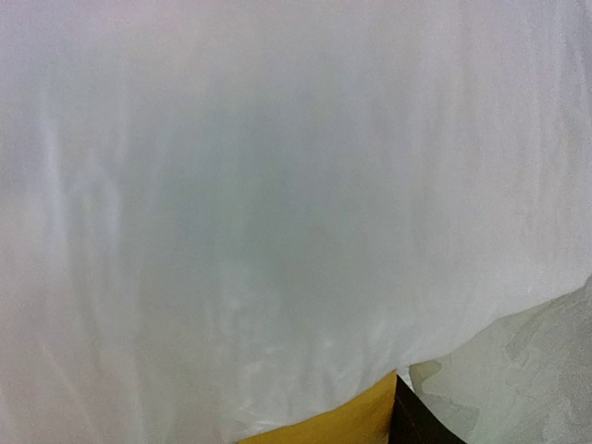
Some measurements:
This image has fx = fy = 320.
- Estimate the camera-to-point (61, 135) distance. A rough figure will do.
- 13 centimetres
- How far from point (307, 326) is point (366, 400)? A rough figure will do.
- 5 centimetres
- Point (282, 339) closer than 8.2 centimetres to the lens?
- no
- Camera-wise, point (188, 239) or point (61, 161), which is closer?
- point (188, 239)
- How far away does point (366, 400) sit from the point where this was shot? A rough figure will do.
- 5 centimetres
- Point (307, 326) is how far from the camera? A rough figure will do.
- 10 centimetres
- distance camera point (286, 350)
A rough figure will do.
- 10 centimetres
